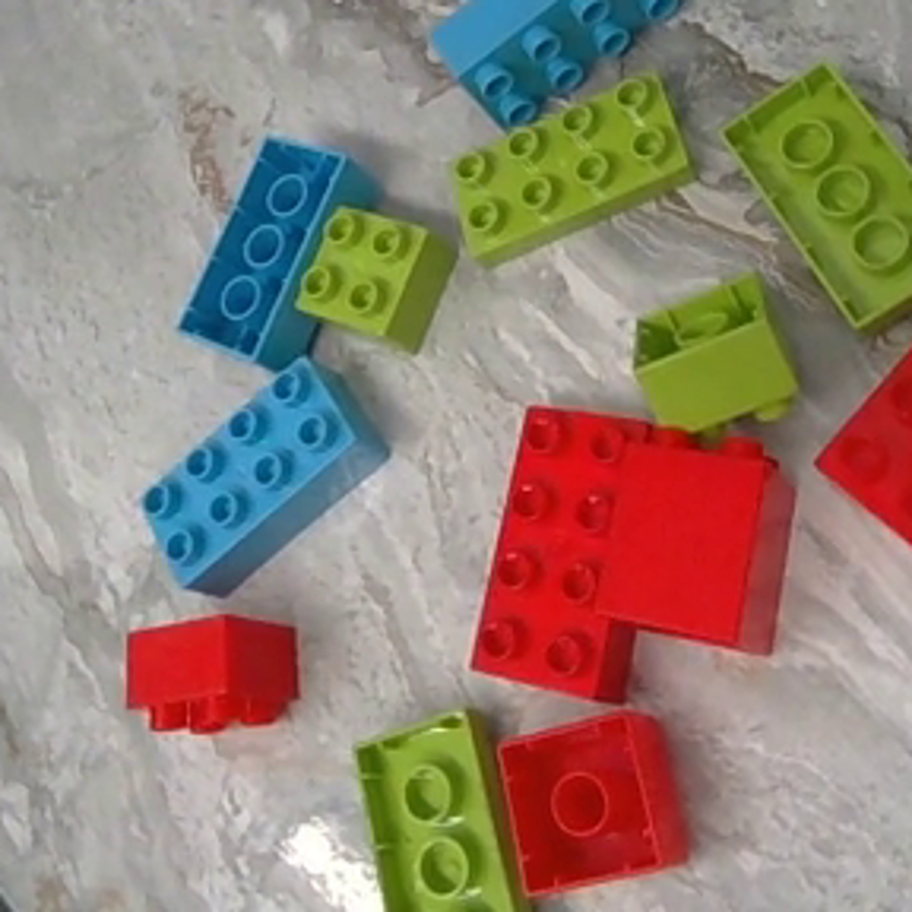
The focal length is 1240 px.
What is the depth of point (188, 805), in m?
0.326
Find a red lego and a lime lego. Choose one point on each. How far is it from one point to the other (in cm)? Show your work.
Red lego: at (587, 802), depth ≈ 26.4 cm
Lime lego: at (451, 866), depth ≈ 28.2 cm
Difference in the image plane ≈ 3.7 cm
Depth difference = 28.2 − 26.4 = 1.8 cm
Distance = √(difference in the image plane² + depth difference²) = √(3.7² + 1.8²) = 4.1 cm
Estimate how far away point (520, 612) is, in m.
0.285
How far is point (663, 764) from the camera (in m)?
0.264
